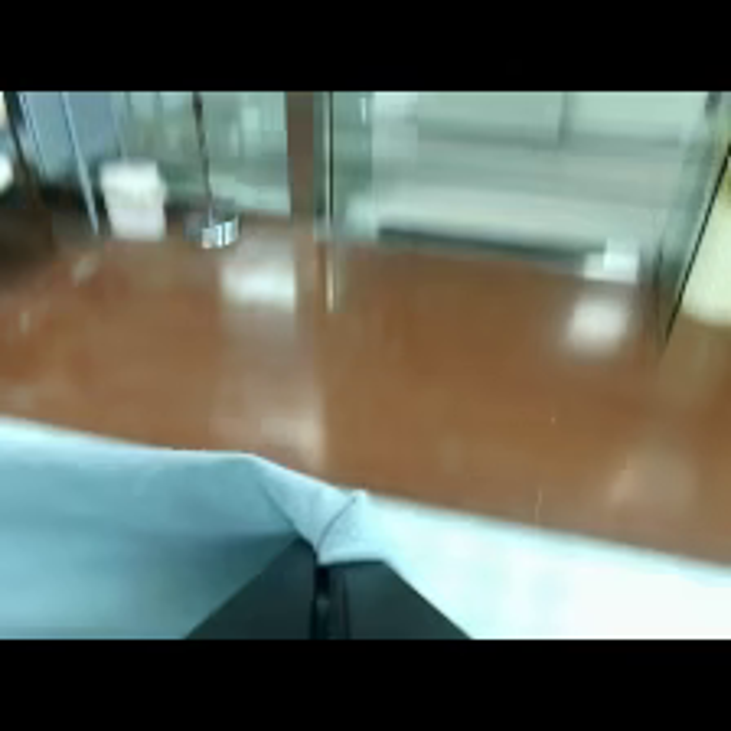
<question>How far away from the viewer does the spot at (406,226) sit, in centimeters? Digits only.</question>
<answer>150.6</answer>
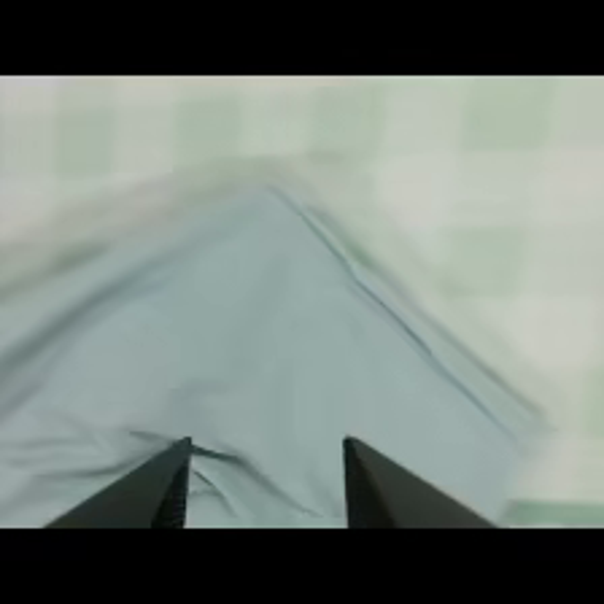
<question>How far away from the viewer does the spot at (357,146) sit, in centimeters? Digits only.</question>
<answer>34.0</answer>
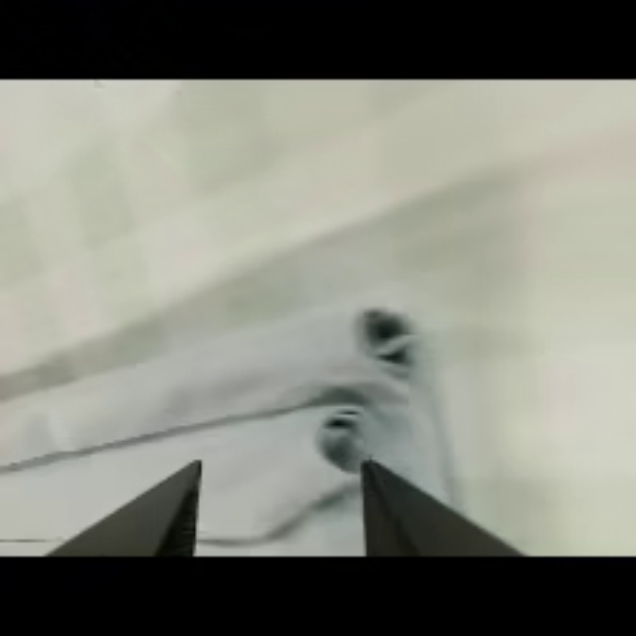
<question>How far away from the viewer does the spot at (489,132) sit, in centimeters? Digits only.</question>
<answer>18.9</answer>
